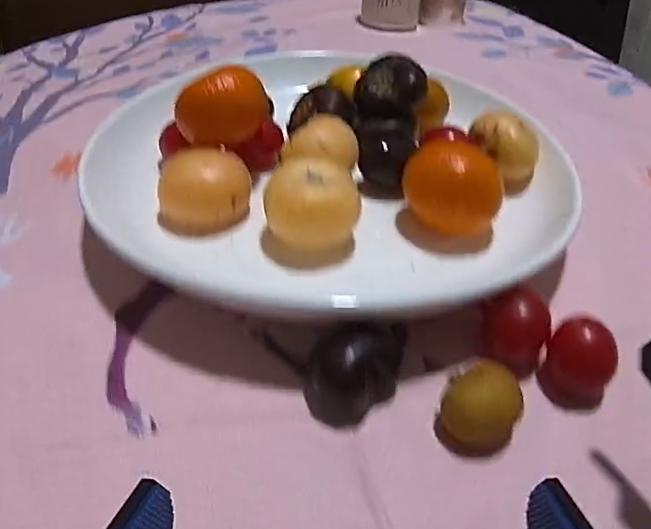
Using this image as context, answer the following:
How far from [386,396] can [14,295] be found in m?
0.180

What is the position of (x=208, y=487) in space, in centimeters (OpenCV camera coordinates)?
(-3.9, 7.1, 15.4)

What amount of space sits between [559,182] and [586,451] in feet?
0.473

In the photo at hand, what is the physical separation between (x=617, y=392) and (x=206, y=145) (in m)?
0.215

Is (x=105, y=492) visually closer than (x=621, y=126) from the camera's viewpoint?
Yes

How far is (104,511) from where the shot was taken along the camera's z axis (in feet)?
0.474

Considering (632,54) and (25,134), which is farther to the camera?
(632,54)

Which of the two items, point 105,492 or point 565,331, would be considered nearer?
point 105,492

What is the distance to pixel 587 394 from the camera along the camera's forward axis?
0.184 meters

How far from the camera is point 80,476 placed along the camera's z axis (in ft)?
0.504

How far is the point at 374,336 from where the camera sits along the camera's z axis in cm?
17.4

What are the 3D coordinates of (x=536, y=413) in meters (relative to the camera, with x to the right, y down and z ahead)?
(0.079, 0.054, 0.178)

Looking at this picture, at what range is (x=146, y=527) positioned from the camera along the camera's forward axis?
94 millimetres

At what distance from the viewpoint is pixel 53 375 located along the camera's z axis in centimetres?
18.6

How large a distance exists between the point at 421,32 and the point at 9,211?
461mm

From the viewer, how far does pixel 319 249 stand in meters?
0.221

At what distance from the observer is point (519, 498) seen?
15.2cm
